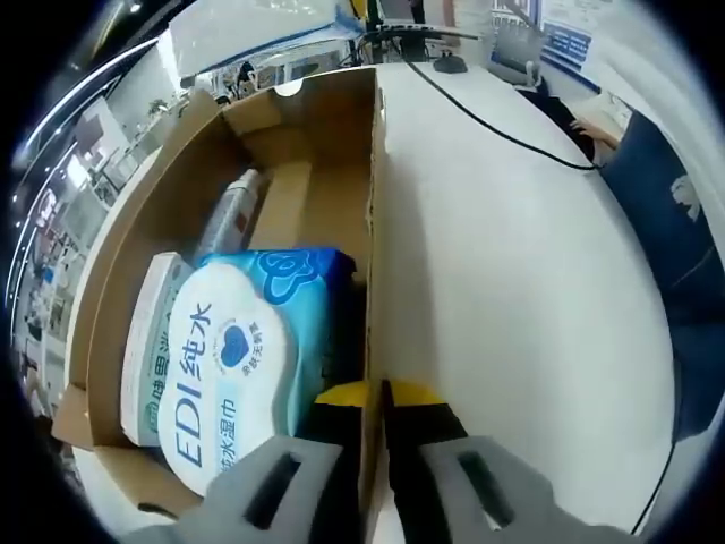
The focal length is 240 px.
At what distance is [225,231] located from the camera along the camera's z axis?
15.4 cm

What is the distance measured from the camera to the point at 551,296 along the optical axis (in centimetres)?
13.4

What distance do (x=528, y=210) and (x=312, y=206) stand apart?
0.185 meters

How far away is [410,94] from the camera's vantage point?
0.301 metres

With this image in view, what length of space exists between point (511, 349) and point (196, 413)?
16.6 cm

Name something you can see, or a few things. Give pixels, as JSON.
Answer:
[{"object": "box side wall", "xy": [372, 227]}]

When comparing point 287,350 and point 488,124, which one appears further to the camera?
point 488,124

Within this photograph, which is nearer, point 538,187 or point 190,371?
point 190,371

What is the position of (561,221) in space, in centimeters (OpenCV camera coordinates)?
(16.4, -4.8, 16.1)

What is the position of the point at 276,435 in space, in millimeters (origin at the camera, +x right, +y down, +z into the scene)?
(-32, 52, 60)

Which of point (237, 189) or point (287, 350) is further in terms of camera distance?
point (237, 189)

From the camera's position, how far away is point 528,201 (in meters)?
0.174

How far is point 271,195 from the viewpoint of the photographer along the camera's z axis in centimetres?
20.2

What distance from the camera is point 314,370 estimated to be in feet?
0.277

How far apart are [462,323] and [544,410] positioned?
3.19 inches

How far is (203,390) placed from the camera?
0.224 feet

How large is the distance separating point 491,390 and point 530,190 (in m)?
0.178

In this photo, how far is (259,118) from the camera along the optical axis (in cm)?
16.7
